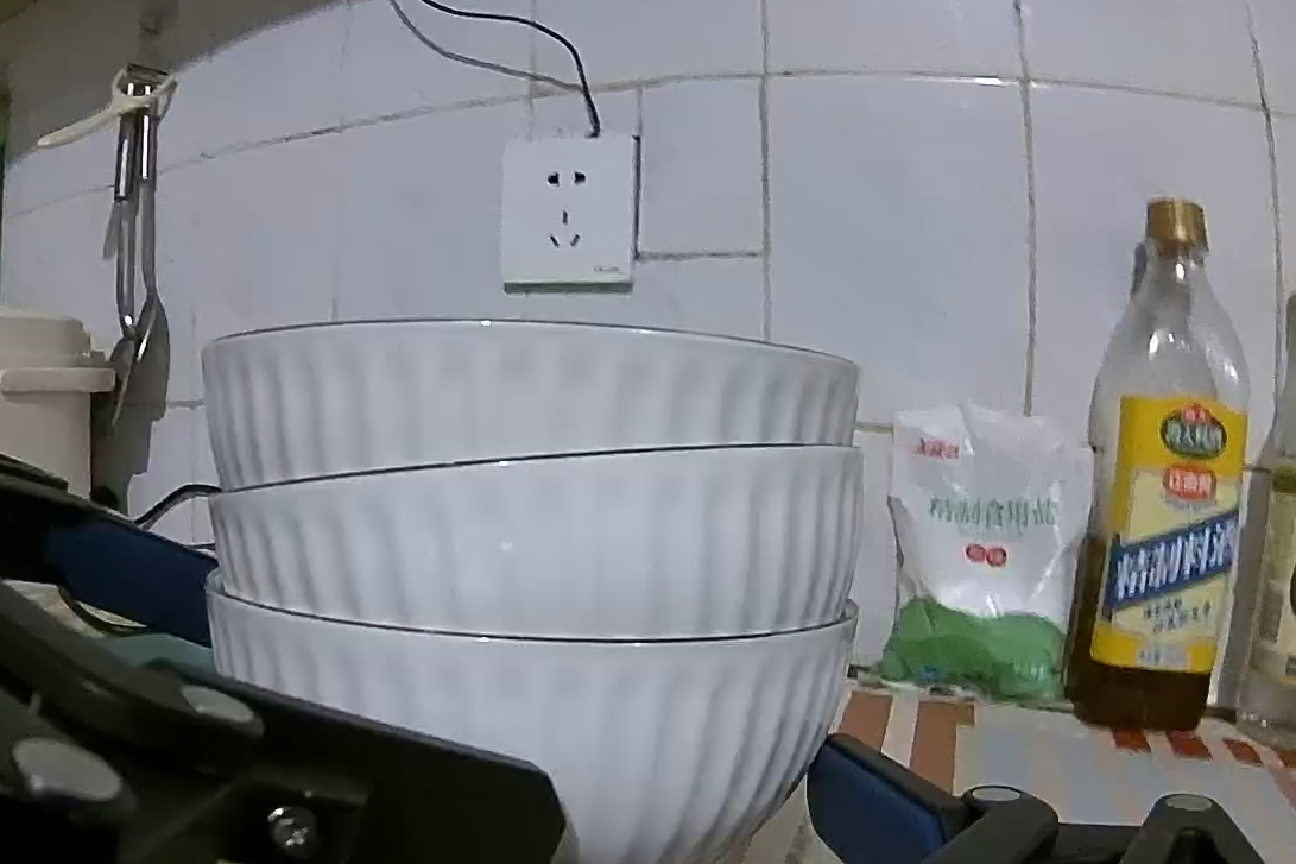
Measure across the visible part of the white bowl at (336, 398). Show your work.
Actual size ≈ 1.4 cm
Edge pixels: (527, 322), (536, 455)
Apparent size = √((536 - 527)² + (455 - 322)²) = 133 px
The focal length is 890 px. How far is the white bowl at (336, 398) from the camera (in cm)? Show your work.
Depth = focal length × actual size / apparent size = 890 × 1.4 / 133 = 9.4 cm
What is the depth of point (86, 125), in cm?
67.8
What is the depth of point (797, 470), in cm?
10.2
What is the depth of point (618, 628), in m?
0.10
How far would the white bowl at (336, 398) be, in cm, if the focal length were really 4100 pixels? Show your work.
Depth = focal length × actual size / apparent size = 4100 × 1.4 / 133 = 43.2 cm
